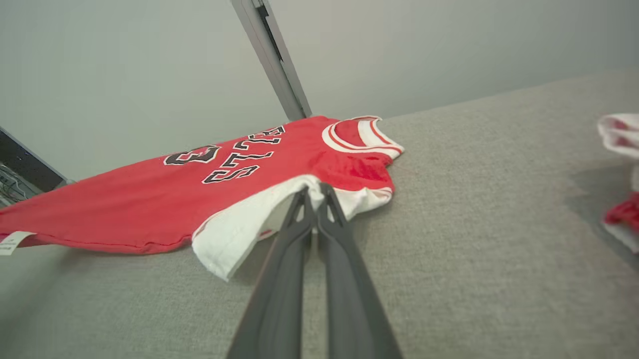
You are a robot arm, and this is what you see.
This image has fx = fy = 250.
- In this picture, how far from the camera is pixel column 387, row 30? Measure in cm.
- 45.2 cm
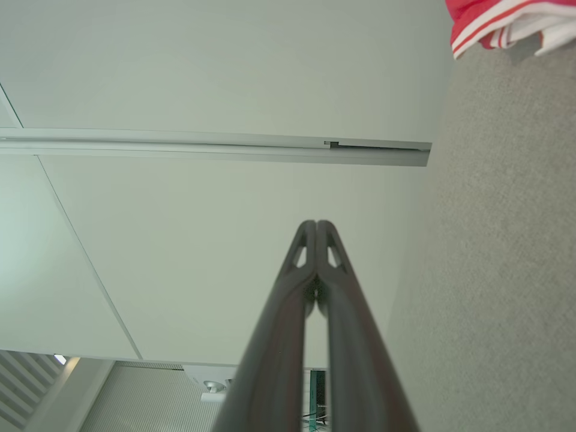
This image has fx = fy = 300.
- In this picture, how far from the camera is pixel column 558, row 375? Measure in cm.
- 14.8 cm
